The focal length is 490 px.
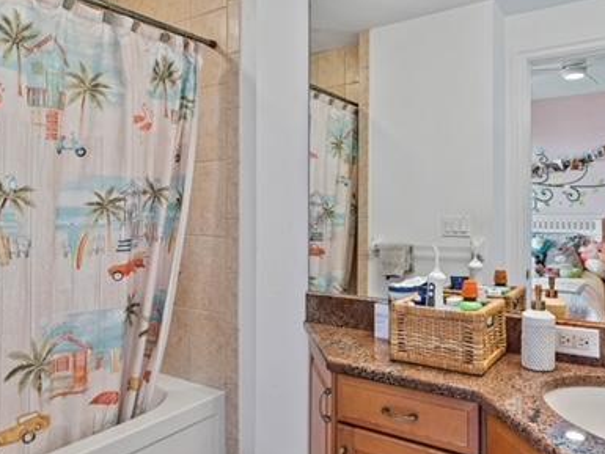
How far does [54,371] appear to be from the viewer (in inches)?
67.9

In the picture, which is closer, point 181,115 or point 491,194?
point 491,194

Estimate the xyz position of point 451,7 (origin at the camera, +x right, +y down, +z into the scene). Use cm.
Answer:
(49, -72, 156)

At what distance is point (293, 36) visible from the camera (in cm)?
185

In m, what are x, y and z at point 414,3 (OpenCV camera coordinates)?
(0.38, -0.75, 1.63)

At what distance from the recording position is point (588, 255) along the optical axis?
132 cm

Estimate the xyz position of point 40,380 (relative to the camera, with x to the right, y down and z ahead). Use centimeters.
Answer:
(-86, 51, 169)

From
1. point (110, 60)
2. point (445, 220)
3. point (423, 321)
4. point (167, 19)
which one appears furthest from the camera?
point (167, 19)

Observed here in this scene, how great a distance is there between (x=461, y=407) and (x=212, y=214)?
1.45 metres

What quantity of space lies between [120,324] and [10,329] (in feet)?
1.21

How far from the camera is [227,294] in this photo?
216cm

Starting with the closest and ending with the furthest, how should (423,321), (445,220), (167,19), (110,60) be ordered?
(423,321), (445,220), (110,60), (167,19)

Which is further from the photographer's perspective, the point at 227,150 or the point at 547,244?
the point at 227,150

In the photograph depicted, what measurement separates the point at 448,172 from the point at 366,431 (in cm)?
83

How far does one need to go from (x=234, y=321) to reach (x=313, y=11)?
1.28m

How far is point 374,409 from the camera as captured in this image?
1.26 m

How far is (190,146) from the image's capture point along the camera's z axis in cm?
212

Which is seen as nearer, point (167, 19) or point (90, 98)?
point (90, 98)

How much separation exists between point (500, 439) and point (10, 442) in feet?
4.86

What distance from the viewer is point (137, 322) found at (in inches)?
77.6

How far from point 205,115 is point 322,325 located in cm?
112

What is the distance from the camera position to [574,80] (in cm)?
135

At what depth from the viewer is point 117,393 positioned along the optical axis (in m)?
1.90
